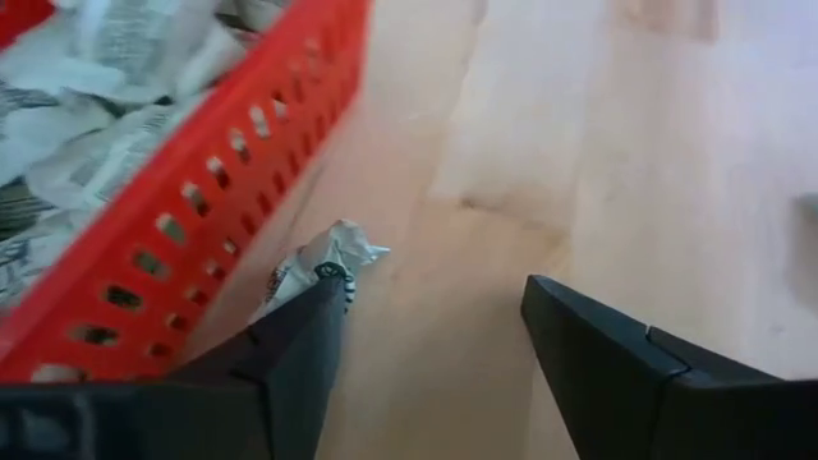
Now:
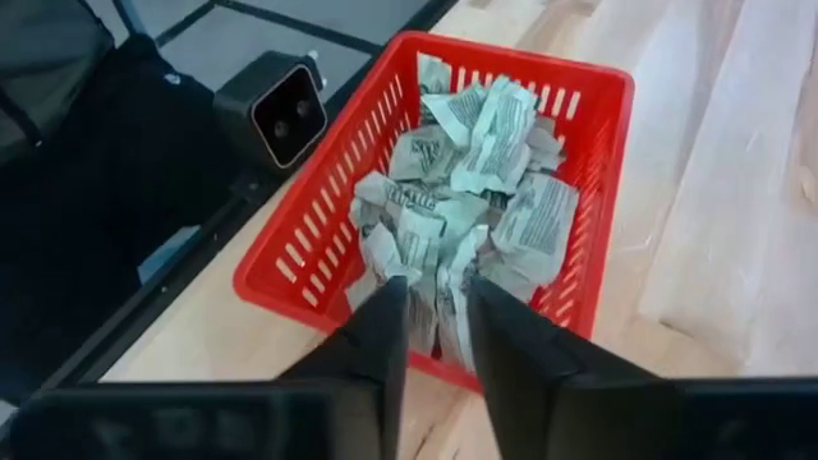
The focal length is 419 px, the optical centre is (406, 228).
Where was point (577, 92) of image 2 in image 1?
out of view
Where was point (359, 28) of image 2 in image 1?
out of view
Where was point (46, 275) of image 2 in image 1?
out of view
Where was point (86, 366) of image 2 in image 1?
out of view
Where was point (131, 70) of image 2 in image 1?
out of view
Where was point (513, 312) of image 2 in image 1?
on the gripper
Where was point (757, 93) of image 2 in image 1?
out of view
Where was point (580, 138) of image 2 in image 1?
out of view
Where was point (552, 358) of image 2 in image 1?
on the gripper
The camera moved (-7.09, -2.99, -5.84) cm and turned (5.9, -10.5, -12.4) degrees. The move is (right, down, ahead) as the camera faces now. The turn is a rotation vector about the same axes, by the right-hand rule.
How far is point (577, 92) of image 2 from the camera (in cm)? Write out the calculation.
Same point in image 1: out of view, so can't triangulate
Estimated depth ~ 19.2 cm
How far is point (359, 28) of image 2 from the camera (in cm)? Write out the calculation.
Same point in image 1: out of view, so can't triangulate
Estimated depth ~ 144.7 cm
